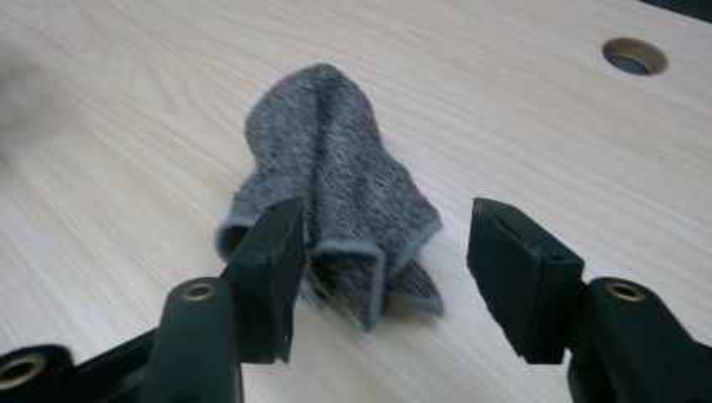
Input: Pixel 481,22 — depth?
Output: 0.33 m or so.
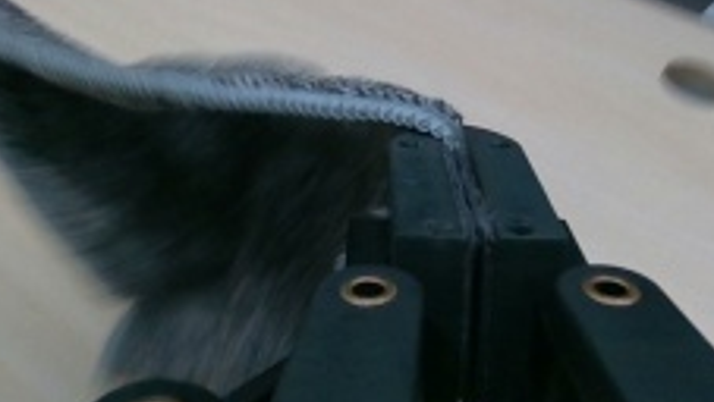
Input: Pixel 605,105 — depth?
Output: 0.44 m or so.
